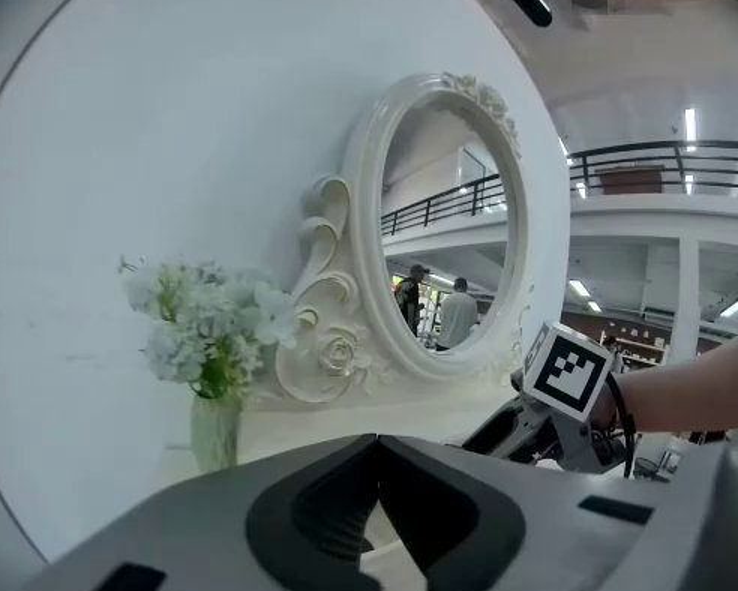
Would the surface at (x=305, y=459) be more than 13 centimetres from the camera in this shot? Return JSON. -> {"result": false}
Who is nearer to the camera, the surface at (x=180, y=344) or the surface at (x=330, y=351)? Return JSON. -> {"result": "surface at (x=180, y=344)"}
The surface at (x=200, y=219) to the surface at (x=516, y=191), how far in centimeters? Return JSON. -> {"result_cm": 70.6}
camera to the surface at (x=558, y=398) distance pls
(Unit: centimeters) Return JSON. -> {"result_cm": 14.3}
